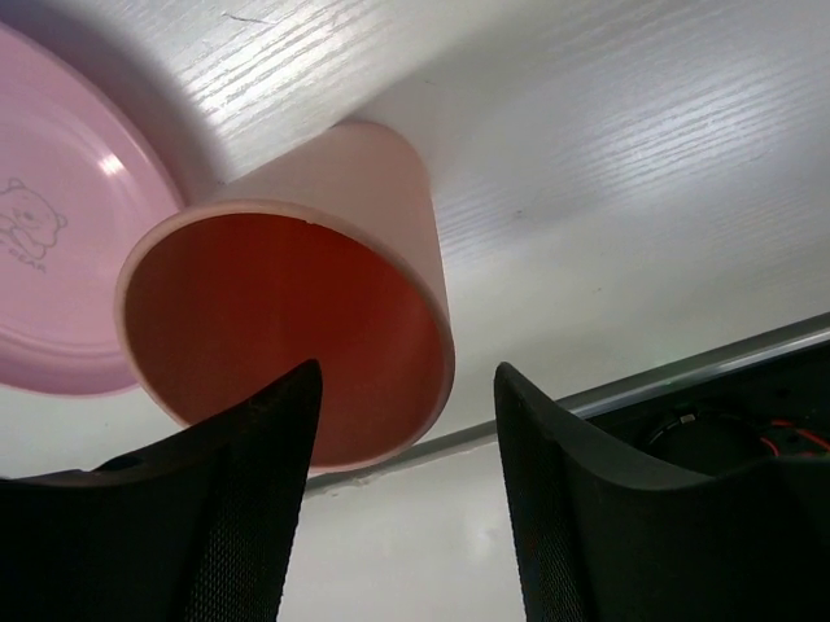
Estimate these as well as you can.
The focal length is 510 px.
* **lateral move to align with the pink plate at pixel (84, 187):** 6in left
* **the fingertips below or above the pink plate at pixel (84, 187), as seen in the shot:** below
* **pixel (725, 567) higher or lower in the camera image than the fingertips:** lower
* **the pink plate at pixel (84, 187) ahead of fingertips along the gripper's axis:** 4in
